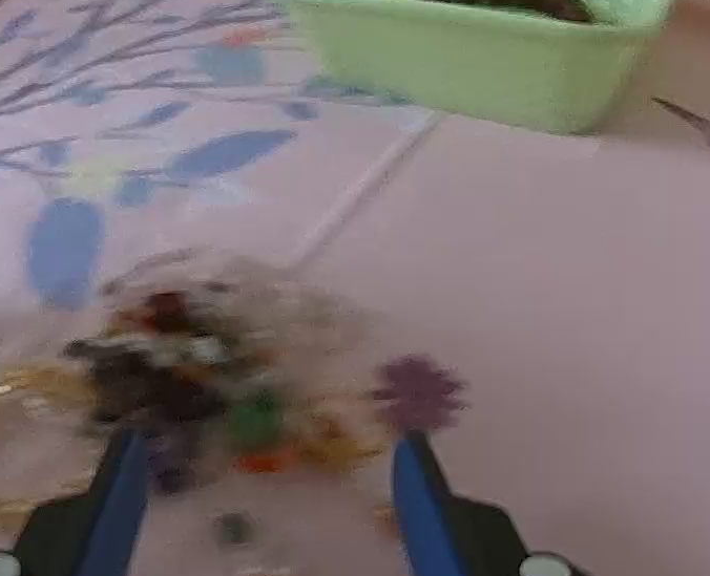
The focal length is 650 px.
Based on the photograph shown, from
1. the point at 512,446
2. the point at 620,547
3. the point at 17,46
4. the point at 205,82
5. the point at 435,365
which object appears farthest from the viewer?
the point at 17,46

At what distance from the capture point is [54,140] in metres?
0.290

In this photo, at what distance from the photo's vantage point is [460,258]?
204mm

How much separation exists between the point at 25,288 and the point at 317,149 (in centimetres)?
12.5

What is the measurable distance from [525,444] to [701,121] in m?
0.183

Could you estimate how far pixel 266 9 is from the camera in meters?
0.374

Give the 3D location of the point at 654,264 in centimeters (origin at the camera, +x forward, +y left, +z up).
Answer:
(19.4, -9.8, 0.8)

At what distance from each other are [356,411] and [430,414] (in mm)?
19

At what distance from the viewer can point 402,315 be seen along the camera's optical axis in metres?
0.190

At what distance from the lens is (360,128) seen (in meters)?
0.262

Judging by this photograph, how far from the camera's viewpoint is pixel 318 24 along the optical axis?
10.20 inches

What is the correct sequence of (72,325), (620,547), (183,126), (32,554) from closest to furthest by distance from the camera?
(32,554) → (620,547) → (72,325) → (183,126)

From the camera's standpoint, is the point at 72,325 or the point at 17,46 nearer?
the point at 72,325

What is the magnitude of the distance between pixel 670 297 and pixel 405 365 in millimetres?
86

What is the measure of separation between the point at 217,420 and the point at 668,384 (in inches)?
4.87

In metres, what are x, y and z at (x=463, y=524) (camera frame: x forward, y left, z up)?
(0.090, -0.017, -0.034)

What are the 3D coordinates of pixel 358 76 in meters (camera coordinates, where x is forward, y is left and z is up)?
(0.278, -0.003, 0.094)

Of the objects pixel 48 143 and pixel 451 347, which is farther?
pixel 48 143

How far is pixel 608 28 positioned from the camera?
19.7 cm

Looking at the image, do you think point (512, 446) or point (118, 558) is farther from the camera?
point (512, 446)

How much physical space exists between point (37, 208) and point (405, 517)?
21.7 centimetres

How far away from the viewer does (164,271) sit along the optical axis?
214mm

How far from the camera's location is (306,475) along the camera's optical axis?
0.156 metres
